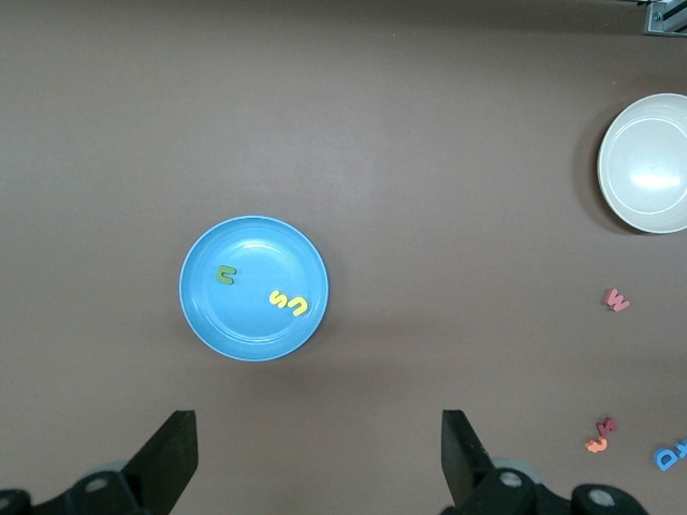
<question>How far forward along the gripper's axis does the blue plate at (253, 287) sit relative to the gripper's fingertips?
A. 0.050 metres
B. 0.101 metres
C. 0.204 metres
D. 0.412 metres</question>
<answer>D. 0.412 metres</answer>
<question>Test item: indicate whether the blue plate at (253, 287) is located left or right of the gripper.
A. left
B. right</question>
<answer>A. left</answer>
